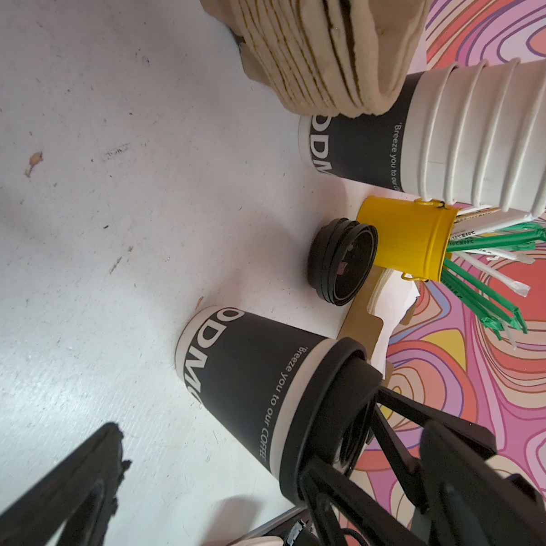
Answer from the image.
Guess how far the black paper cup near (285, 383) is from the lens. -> 0.159 m
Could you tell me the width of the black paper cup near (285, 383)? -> 0.077 m
